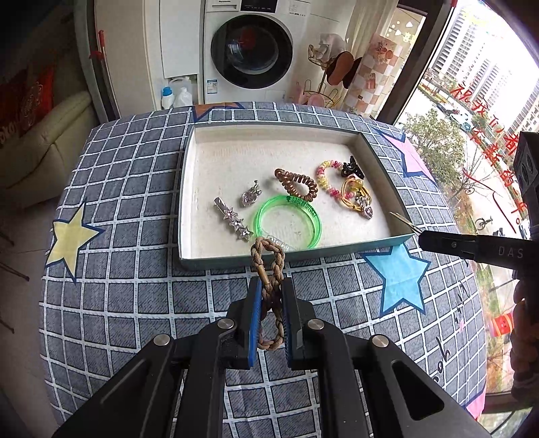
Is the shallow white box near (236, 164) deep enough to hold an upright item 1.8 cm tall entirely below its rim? Yes.
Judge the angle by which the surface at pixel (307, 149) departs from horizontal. About 1°.
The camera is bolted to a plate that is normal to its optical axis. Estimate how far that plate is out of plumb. About 59°.
